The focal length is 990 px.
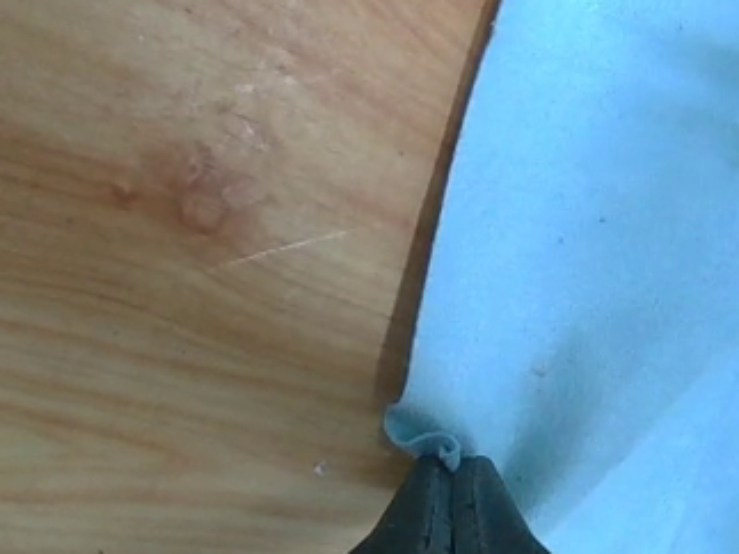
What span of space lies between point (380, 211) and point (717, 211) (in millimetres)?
56

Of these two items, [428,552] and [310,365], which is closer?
[428,552]

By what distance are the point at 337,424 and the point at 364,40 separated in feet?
0.172

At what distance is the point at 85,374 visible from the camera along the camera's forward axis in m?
0.121

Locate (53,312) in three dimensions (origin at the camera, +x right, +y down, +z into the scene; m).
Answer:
(-0.036, 0.004, 0.117)

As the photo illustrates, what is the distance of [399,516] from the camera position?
0.114 metres

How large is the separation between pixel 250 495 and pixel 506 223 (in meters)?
0.052

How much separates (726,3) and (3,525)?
0.118 m

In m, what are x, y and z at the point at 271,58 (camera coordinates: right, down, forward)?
(-0.011, -0.025, 0.116)

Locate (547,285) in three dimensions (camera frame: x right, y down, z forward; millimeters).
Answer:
(26, 1, 144)

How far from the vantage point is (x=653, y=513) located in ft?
0.559

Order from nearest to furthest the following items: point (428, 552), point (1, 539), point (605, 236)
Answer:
point (428, 552) < point (1, 539) < point (605, 236)

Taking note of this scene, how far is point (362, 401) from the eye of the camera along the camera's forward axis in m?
0.139

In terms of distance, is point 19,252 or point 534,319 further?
point 534,319

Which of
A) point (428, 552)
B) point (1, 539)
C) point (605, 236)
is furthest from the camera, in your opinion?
point (605, 236)

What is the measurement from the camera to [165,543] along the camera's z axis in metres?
0.135

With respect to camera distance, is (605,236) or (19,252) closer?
(19,252)

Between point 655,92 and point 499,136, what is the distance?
0.082 feet

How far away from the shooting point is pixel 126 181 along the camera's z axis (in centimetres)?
11.5

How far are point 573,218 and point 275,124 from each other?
0.153ft

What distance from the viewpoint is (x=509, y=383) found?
0.482 feet

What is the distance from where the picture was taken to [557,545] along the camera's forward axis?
16.4 centimetres

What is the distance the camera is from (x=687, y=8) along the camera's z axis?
135mm
